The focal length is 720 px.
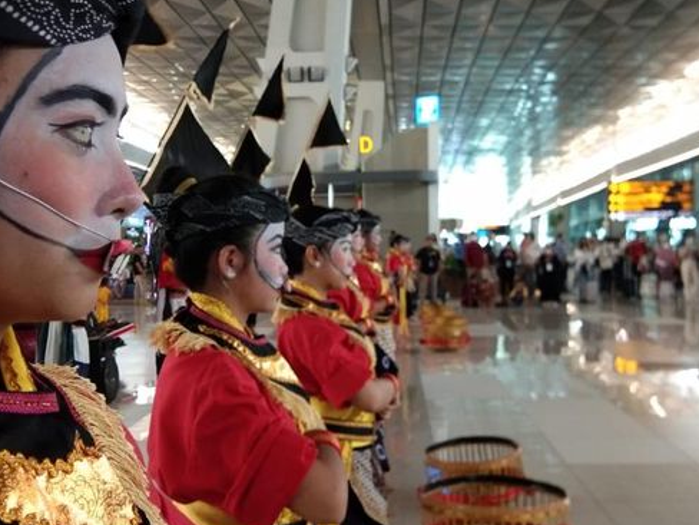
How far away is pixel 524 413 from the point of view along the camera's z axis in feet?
21.3

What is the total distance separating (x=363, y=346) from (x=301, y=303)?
32 cm

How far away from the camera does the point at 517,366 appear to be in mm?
9010

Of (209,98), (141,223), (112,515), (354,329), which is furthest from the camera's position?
(354,329)

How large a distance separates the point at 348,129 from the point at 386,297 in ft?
47.2

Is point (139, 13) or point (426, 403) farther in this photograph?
point (426, 403)

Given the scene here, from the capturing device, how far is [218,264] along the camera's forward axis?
6.22 ft

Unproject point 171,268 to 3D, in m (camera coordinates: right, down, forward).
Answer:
(-0.56, 0.02, 2.24)

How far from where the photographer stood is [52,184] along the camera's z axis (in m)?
0.80

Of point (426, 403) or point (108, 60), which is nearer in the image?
point (108, 60)

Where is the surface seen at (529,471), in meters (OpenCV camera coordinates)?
(1.22, 1.42, 4.87)

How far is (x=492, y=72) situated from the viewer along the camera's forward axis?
2276cm

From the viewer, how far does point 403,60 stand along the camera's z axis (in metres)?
21.2

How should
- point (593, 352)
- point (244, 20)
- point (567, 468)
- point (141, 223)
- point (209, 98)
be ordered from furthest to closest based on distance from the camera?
point (244, 20) → point (593, 352) → point (567, 468) → point (209, 98) → point (141, 223)

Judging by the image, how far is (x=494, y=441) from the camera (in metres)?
4.41

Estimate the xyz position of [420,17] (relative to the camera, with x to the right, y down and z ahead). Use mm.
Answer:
(1676, -5766, 17175)

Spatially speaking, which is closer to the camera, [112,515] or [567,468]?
[112,515]

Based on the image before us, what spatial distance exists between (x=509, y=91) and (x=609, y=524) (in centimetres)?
2299

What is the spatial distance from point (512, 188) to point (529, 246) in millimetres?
41348

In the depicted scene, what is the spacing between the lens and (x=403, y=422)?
249 inches

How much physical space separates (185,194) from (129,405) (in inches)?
208

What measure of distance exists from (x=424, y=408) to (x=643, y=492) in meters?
2.63

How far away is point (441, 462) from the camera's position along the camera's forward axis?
13.6 ft
